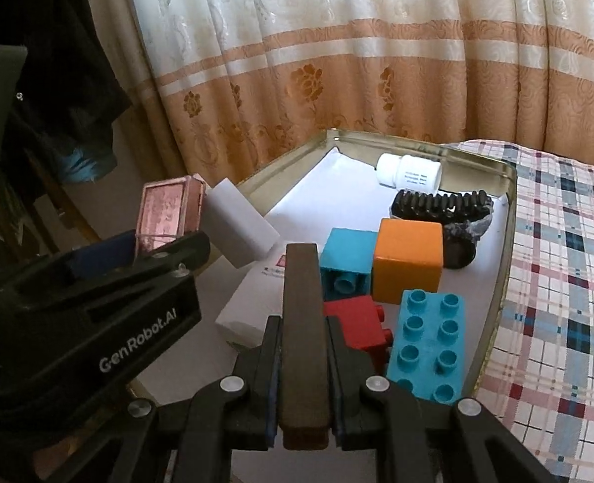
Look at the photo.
> Please report the distance between the lens and the black comb seen at column 445, row 205. No need to be exact.
about 18 cm
> Please report the distance between the lens and the small blue brick seen at column 346, row 262. No need to be exact.
about 17 cm
> Please report the distance between the lens and the white bottle seen at column 411, row 173. No need to be exact.
about 25 cm
> Please report the distance between the lens and the red brick seen at column 361, row 321. No need to be exact.
about 14 cm
> Please report the distance between the lens and the flat white box seen at column 247, row 306. No need to be exact.
about 16 cm
> Please report the distance between the lens and the curtain seen at column 396, row 29. No need to be exact.
about 41 cm
> The long blue brick seen at column 430, row 346 is how far from the camera? No need to be exact.
about 11 cm
